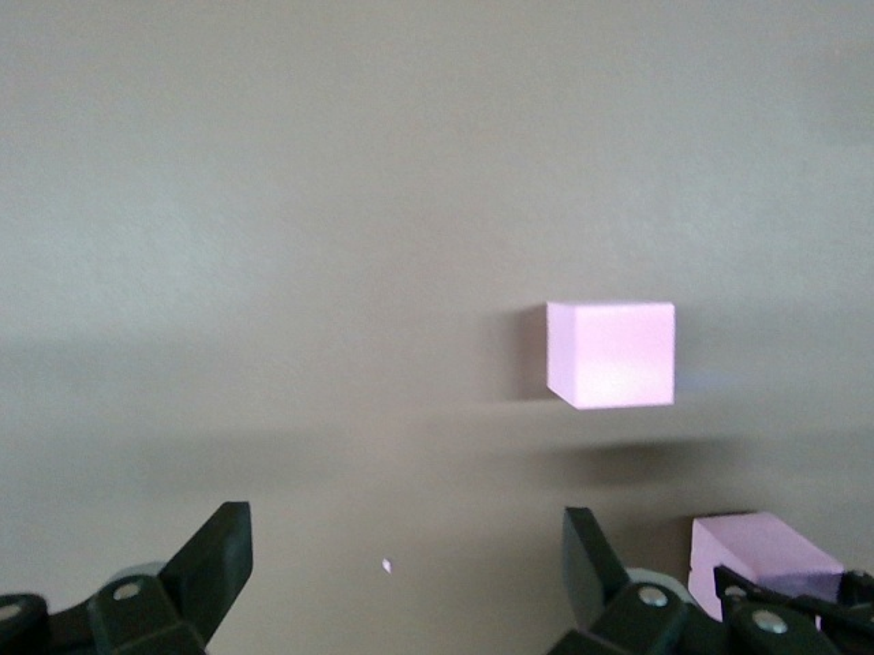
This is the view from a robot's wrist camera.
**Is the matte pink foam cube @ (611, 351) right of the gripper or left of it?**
Right.

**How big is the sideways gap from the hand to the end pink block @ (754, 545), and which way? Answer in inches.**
Right 8.1 inches.

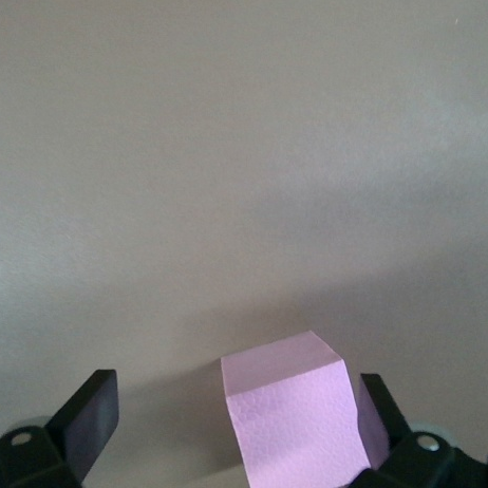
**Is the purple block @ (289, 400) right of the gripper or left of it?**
Right.

